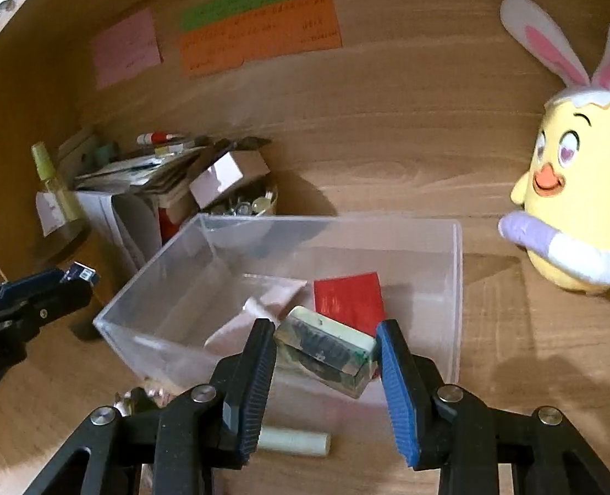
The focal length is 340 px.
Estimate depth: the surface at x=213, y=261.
37 cm
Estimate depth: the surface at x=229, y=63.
36 cm
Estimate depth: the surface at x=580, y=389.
17 cm
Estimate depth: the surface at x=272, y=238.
32 cm
